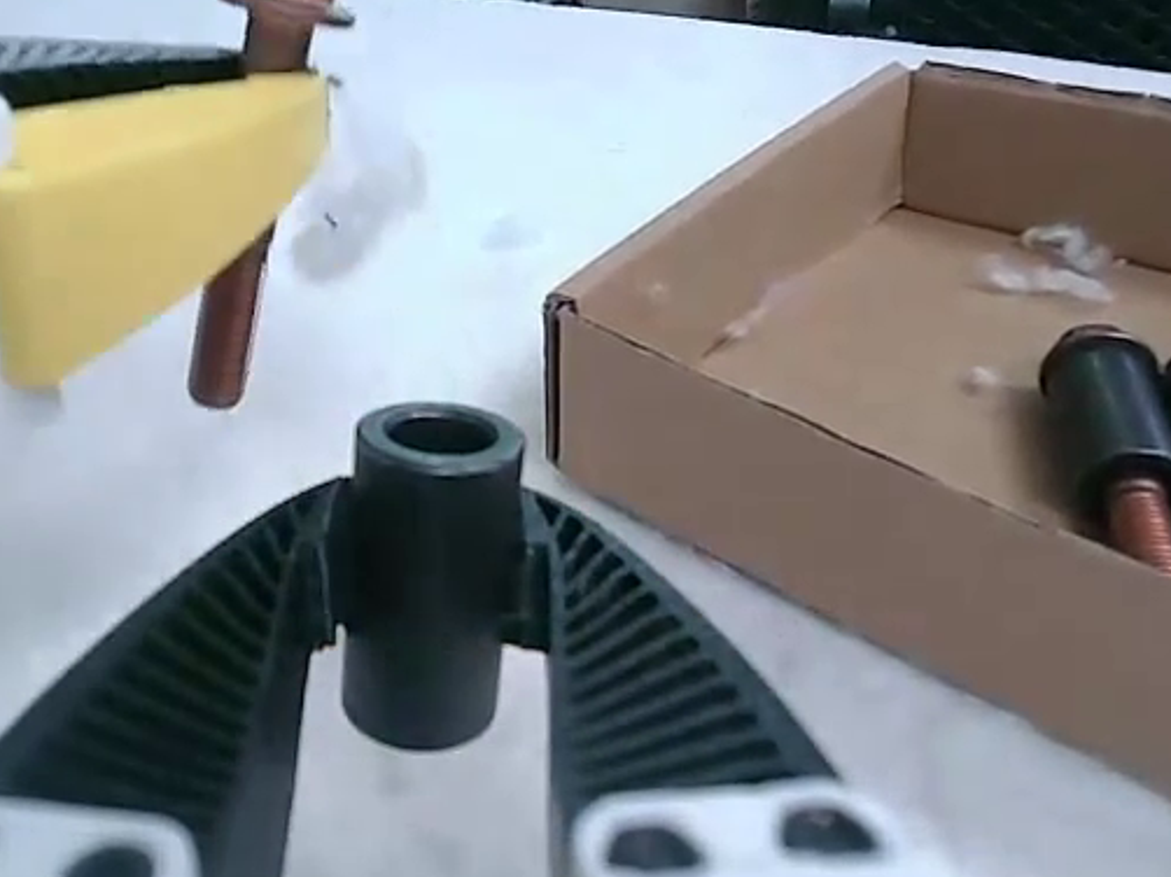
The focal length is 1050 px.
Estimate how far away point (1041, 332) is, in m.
0.24
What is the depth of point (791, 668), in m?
0.18
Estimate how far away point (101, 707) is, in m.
0.09
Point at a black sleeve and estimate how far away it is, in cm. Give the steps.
Location: (435, 495)
Edges: (428, 402), (428, 749)
Apparent size = 749 - 402 = 347 px
Real size ~ 4.1 cm
Distance = focal length * real size / apparent size = 1050 * 4.1 / 347 = 12.4 cm
